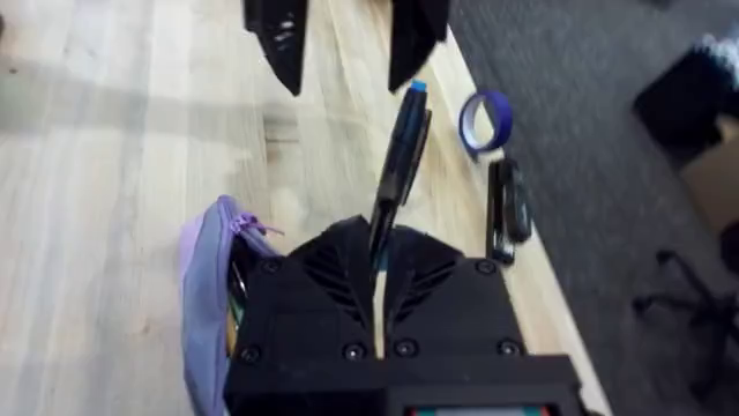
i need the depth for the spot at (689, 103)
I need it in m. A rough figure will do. Approx. 2.66 meters.
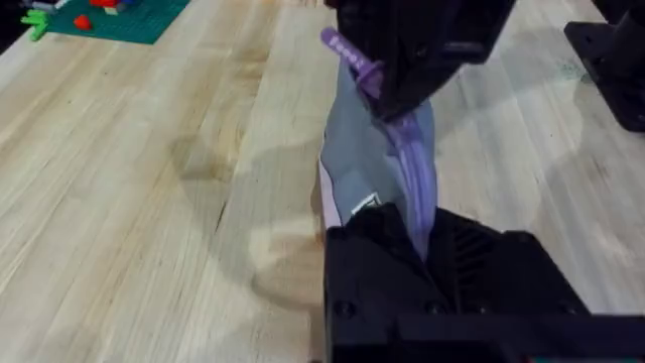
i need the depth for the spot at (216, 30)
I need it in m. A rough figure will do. Approx. 0.47 meters.
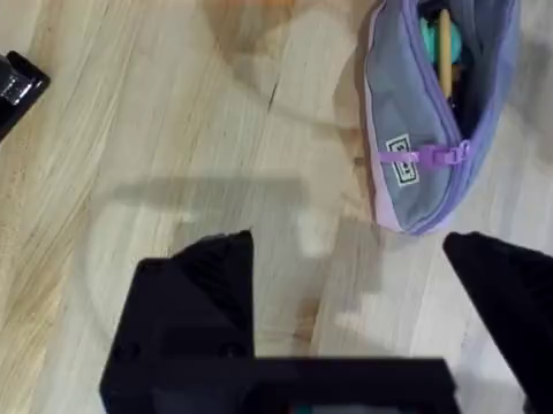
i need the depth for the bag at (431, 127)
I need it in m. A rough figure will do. Approx. 0.31 meters.
